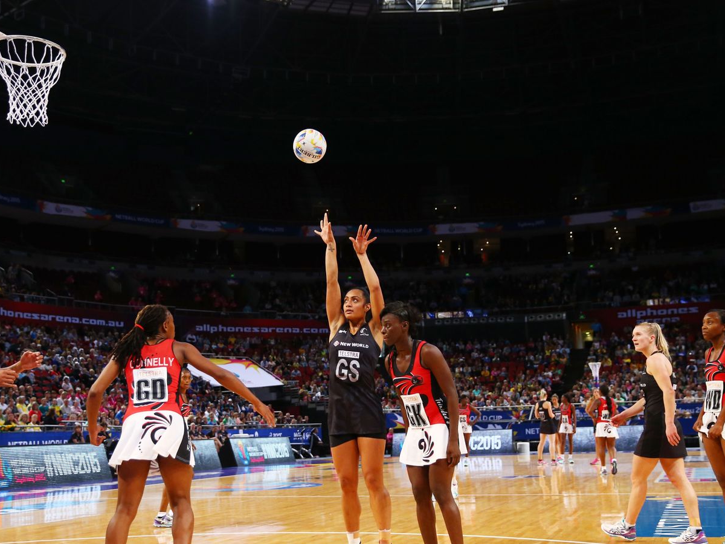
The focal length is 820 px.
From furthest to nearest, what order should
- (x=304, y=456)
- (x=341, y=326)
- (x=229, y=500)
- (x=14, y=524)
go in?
(x=304, y=456) → (x=229, y=500) → (x=14, y=524) → (x=341, y=326)

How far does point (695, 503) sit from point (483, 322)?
39.7 meters

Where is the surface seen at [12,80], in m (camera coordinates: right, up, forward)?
(-3.40, 1.86, 7.88)

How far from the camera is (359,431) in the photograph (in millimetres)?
7215

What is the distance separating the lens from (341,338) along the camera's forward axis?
753 centimetres

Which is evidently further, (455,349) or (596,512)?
(455,349)

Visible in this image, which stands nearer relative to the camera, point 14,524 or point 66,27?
point 14,524

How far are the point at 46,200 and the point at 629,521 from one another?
36414 millimetres

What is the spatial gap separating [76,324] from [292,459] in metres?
13.3

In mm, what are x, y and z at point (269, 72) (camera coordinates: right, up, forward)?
(-4540, 9732, 40135)

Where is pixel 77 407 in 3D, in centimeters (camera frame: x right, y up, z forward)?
(-911, -433, 2595)

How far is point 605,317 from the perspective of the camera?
153ft

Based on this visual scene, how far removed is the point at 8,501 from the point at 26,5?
2168 cm

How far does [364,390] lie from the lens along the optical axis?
7350 millimetres

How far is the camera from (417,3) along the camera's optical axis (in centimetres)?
3540

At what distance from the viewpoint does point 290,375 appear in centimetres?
4070

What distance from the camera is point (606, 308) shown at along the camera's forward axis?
46.6 m

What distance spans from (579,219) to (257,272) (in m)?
18.8

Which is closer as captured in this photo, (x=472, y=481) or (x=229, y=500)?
(x=229, y=500)

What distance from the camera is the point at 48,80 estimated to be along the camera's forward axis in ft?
29.3

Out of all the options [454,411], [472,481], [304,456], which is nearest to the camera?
[454,411]

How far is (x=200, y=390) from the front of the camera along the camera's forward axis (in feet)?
116

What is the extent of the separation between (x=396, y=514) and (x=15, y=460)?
11320mm
